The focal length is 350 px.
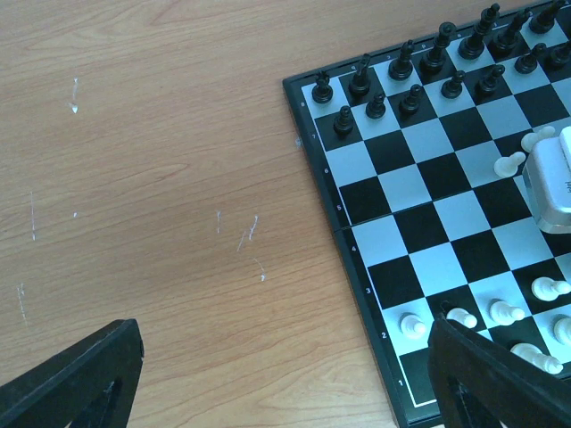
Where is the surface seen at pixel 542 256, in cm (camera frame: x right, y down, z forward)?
(18.3, 2.9, 24.3)

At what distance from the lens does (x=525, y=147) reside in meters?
0.26

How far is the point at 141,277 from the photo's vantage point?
0.928 feet

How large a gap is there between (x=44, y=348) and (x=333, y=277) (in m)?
0.24

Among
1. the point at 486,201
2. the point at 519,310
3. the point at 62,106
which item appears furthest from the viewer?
the point at 62,106

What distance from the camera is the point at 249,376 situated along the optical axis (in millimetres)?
256

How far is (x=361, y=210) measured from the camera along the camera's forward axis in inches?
10.42

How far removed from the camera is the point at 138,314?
10.83 inches

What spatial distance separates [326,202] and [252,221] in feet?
0.21

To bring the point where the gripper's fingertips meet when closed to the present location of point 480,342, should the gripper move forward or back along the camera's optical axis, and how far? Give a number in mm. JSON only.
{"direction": "back", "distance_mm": 20}

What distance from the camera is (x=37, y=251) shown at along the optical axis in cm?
29.7

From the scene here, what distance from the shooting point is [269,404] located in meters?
0.25

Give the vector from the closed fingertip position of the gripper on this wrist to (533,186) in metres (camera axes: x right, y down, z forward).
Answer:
(0.121, -0.048, 0.073)

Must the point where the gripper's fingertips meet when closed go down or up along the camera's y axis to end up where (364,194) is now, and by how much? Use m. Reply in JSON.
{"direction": "up", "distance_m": 0.050}

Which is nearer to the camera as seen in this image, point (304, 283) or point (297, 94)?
point (304, 283)

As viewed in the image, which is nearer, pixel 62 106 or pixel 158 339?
pixel 158 339

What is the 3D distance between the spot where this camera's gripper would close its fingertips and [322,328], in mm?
175

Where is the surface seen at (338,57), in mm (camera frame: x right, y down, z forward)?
(52, -146, 321)

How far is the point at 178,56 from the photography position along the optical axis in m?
0.34

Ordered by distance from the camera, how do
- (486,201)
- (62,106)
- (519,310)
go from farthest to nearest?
1. (62,106)
2. (486,201)
3. (519,310)

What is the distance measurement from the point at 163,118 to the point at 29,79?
0.510 feet

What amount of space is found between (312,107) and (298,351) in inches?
7.68

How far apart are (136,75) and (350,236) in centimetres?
25.7

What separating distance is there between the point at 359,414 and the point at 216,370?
107mm

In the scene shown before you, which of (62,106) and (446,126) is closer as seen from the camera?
(446,126)

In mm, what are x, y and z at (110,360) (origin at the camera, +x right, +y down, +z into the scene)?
(-39, 33, 79)

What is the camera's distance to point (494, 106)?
276 mm
